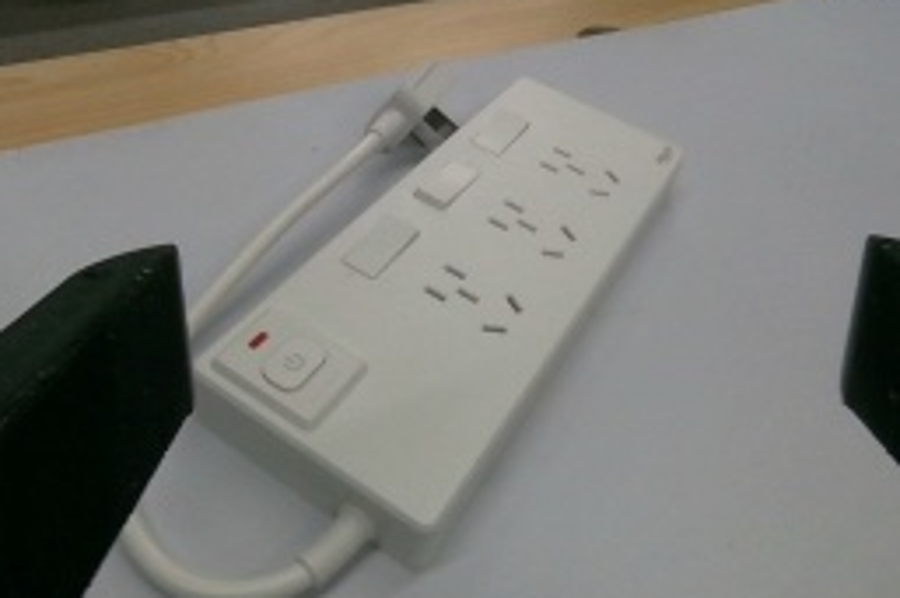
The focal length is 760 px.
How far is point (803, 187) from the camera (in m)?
0.371
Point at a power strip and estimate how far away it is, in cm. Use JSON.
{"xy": [369, 382], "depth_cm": 22.6}
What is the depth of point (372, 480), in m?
0.204
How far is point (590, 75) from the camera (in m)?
0.418
